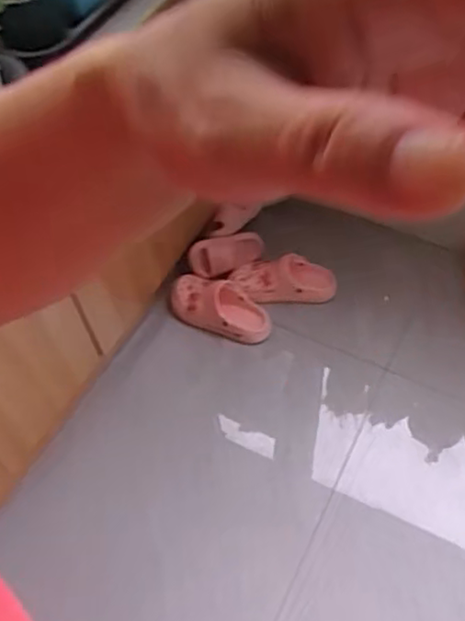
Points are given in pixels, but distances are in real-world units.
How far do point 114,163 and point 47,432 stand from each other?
1.169 metres

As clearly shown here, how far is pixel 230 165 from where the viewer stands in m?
0.143

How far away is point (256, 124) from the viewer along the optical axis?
13.6 centimetres

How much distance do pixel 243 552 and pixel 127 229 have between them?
3.953ft

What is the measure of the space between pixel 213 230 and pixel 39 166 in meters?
1.337

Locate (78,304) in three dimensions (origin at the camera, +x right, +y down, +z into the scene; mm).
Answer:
(-288, -13, 1266)

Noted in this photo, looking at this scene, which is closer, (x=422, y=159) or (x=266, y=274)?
(x=422, y=159)

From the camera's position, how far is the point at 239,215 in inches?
60.36

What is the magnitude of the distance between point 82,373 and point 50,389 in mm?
88

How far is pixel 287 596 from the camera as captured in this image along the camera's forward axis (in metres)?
1.279

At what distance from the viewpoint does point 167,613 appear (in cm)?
128.9

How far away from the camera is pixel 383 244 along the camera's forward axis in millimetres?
1548

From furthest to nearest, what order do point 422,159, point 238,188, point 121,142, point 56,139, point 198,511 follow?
point 198,511 > point 56,139 > point 121,142 > point 238,188 > point 422,159

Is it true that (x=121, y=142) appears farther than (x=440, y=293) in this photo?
No

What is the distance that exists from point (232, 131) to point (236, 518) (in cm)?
132.6

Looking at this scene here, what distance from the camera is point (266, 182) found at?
0.142 m

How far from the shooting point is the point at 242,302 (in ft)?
4.938

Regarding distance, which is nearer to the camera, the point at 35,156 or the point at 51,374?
the point at 35,156

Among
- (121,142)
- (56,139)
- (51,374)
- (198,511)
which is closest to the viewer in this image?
(121,142)

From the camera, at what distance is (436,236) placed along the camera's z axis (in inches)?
59.03

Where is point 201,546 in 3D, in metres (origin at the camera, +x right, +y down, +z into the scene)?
(-0.060, 0.475, 1.363)

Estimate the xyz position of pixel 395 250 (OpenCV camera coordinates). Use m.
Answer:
(0.392, -0.143, 1.548)

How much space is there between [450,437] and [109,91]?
2.519m
